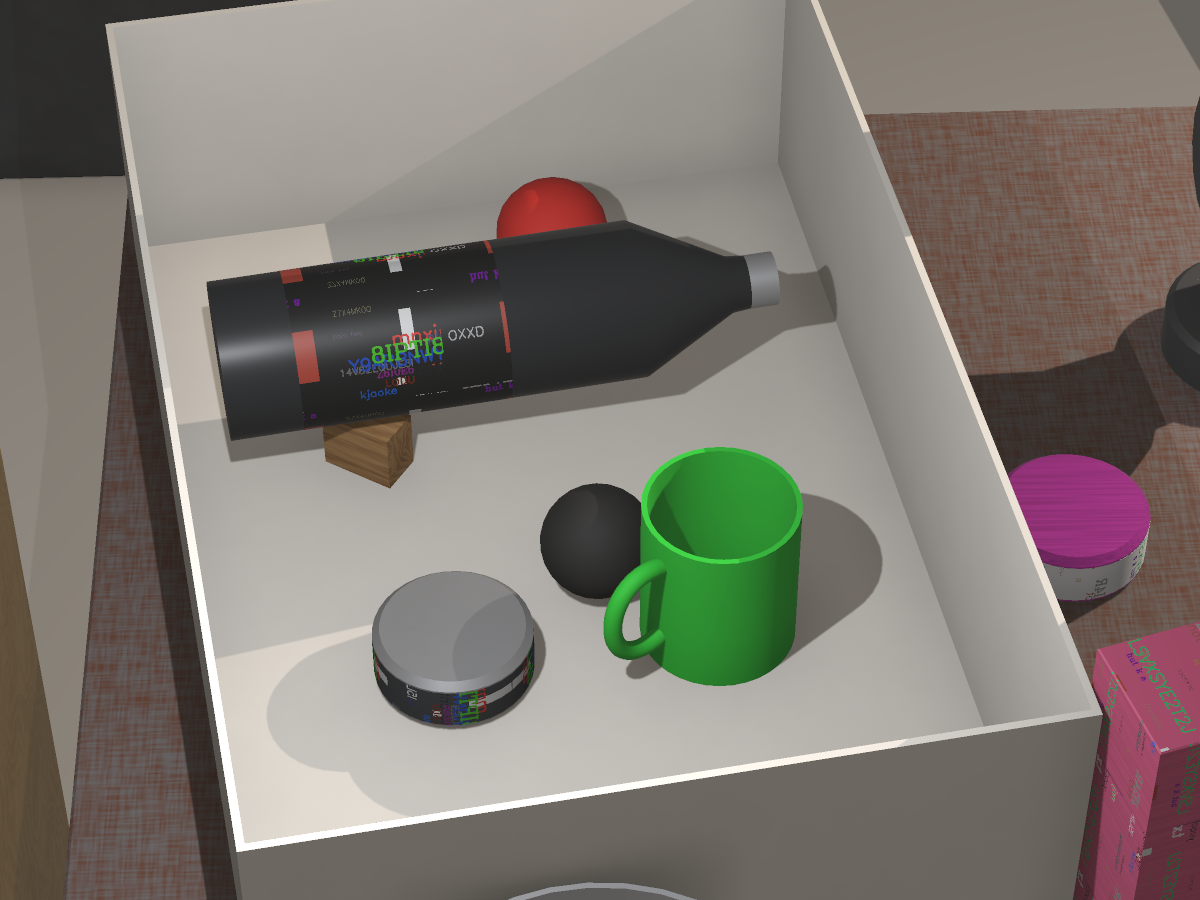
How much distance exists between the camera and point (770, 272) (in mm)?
1870

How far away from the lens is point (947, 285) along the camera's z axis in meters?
2.009

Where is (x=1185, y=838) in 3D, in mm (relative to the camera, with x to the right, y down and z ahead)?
(271, 180, 1563)

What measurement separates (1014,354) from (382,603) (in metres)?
0.422

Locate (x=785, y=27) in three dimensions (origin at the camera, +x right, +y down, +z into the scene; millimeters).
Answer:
(110, -250, 2005)

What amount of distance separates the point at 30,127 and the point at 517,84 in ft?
4.447

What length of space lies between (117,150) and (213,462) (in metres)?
1.431

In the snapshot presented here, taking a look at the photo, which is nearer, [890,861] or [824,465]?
[890,861]

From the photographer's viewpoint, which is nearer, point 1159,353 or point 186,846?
point 186,846

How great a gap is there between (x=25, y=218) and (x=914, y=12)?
0.934 metres

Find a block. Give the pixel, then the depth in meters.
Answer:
[371,448], 1.873 meters

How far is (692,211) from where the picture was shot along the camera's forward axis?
2.052 meters

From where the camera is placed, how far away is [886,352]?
1.865 m

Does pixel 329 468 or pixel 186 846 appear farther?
pixel 329 468

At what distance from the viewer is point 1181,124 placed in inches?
83.20

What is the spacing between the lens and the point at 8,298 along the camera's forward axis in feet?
10.447

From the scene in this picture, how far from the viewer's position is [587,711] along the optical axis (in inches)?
69.85

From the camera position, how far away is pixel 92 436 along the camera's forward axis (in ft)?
10.025
